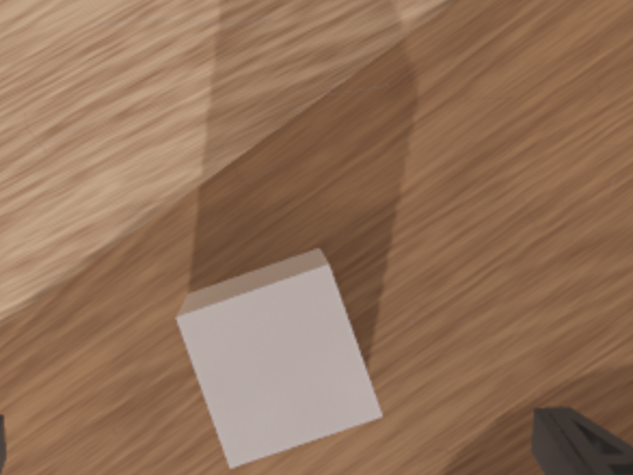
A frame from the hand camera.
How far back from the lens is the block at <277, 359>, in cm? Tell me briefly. 24.6 centimetres or so.
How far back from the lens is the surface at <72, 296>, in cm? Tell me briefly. 28.1 centimetres or so.
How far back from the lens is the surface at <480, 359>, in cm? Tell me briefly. 28.9 centimetres or so.
